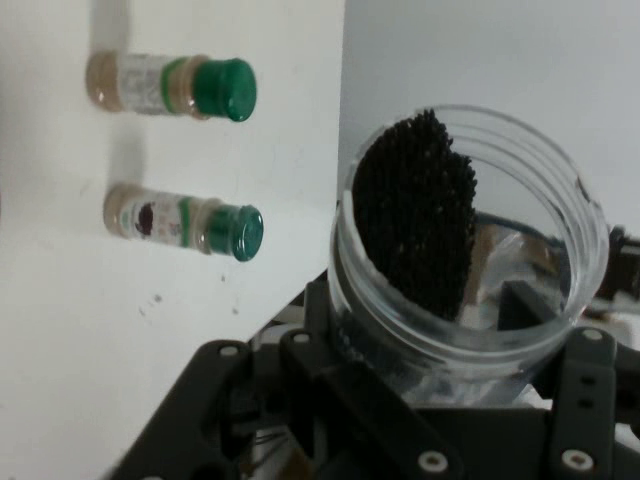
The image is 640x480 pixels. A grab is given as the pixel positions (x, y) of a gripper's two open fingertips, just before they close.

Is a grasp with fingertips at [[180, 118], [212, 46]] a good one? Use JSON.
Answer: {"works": true}

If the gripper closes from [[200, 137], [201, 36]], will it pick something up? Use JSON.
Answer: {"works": true}

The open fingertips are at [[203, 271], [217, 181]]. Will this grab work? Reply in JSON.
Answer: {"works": true}

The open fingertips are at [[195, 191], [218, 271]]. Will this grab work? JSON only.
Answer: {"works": true}

